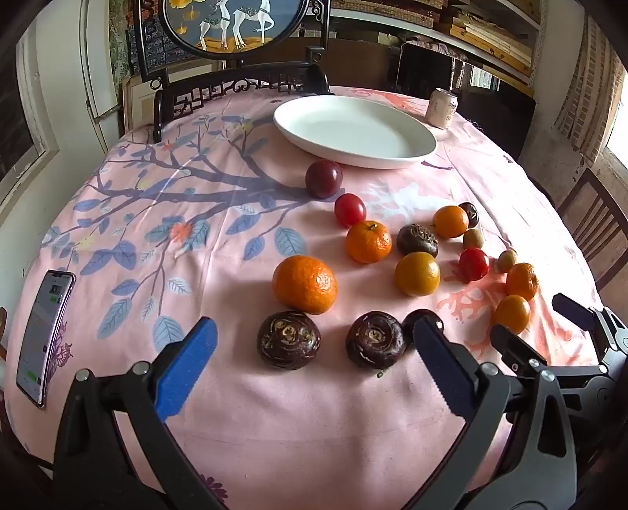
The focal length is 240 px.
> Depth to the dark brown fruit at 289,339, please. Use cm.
It's about 14.0 cm away.
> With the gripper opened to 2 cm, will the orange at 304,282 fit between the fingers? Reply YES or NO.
NO
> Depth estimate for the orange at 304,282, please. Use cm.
It's 14.6 cm away.
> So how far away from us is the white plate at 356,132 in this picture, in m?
0.365 m or so.
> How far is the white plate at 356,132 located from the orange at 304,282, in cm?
They're about 31.6 cm apart.
